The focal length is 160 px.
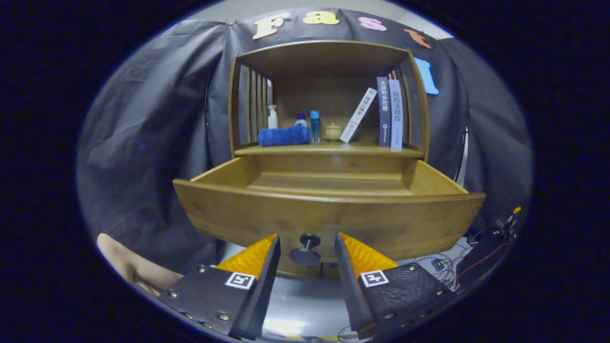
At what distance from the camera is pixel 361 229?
0.165 meters

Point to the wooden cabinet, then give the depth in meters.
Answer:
(329, 95), 0.624 meters

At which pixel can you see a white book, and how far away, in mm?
(358, 115), 480 mm

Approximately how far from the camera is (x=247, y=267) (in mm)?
81

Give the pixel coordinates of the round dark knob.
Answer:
(306, 250)

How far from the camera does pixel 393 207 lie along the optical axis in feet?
0.473

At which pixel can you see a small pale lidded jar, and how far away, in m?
(332, 131), 0.583 m

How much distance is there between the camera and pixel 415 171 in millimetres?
354

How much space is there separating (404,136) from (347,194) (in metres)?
0.304

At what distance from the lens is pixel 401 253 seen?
174 mm

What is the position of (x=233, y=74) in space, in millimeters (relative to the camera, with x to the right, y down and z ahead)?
(-234, -367, 330)

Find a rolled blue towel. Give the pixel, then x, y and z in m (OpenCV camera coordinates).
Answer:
[283,136], at (-0.081, -0.153, 0.473)

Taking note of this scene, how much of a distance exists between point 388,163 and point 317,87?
50.9 centimetres

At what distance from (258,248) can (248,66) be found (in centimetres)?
66.0

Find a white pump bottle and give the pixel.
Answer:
(272,116)

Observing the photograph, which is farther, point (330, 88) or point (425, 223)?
point (330, 88)

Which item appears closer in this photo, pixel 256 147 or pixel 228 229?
pixel 228 229

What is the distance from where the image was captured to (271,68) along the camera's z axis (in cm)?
47.3

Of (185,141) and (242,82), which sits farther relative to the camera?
(242,82)

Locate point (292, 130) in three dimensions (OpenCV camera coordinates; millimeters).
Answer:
(-55, -176, 483)

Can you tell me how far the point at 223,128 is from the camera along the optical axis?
0.684 meters

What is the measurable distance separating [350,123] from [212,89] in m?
0.768

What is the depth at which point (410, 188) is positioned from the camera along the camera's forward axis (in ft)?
1.274
